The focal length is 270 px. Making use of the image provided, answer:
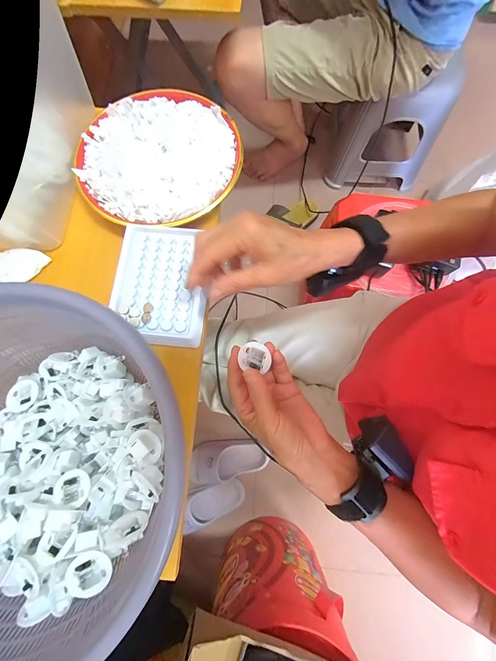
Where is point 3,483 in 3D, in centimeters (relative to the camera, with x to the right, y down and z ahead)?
(-23.6, 14.7, 26.0)

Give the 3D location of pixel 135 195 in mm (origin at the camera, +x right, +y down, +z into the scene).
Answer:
(-140, -168, 337)

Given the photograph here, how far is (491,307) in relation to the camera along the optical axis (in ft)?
0.675

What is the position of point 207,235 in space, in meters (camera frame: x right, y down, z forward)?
(-0.036, -0.084, 0.239)

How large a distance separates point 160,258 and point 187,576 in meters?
0.790

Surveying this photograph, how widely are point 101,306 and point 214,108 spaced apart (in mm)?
328

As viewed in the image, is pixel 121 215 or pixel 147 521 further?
pixel 121 215

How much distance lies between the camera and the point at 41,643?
0.197 metres

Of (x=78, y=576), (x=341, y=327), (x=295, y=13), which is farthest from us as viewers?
(x=295, y=13)

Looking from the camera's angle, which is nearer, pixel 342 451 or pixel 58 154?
pixel 342 451

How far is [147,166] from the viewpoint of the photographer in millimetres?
350

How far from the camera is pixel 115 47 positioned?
2.067 feet

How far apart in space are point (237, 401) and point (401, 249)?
0.228 m

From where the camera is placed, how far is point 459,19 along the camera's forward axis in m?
0.535

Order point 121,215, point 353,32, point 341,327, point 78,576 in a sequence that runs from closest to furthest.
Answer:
point 78,576, point 121,215, point 341,327, point 353,32

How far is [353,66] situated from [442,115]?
1.165ft

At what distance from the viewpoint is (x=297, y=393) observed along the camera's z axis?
290mm

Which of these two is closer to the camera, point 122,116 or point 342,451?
point 342,451

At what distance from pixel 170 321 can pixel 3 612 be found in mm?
283

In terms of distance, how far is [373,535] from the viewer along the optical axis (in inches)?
9.95

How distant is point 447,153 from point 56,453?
222.5cm

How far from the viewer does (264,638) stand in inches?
13.44

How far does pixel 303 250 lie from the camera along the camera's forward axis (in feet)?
0.771
